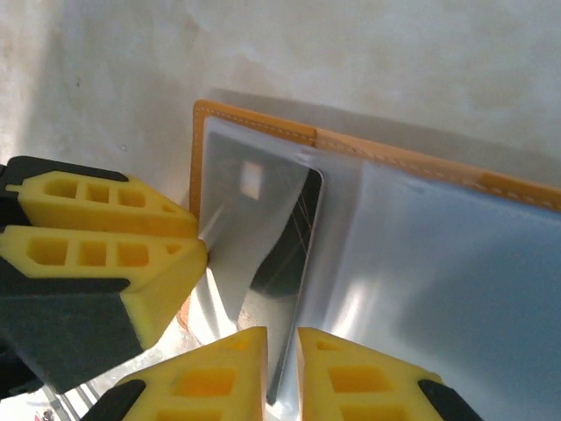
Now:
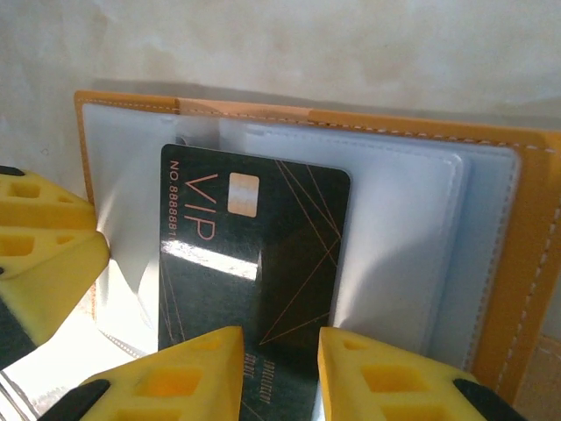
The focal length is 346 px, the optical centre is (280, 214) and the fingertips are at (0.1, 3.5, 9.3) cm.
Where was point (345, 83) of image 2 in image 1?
[447, 108]
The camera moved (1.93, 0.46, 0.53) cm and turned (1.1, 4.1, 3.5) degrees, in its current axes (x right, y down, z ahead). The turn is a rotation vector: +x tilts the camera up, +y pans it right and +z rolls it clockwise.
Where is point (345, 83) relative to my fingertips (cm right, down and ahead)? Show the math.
Match in image 1: (447, 108)
Lens distortion: small
With the camera's turn undone = (447, 108) rotated by (-1.1, -4.1, -3.5) degrees = (410, 109)
Disparity in x = 410 - 345 = 65 px
Pixels from centre = 410 - 280 = 130 px
Depth = (focal length * move right - pixels from centre * move ahead) / disparity = (346 * 1.93 - 130 * 0.53) / 65 = (667.78 - 68.9) / 65 = 598.88 / 65 = 9.2 cm
Right of the camera = (x - centre x) * depth / focal length = (345 - 280) * 9.2 / 346 = 1.7 cm
Down from the camera = (y - centre y) * depth / focal length = (83 - 214) * 9.2 / 346 = -3.5 cm
Offset = (right, down, depth) - fingertips = (1.7, -3.5, 9.2) - (0.1, 3.5, 9.3) = (1.6, -7.0, -0.1) cm
If I closed now, would that point be between the fingertips? no
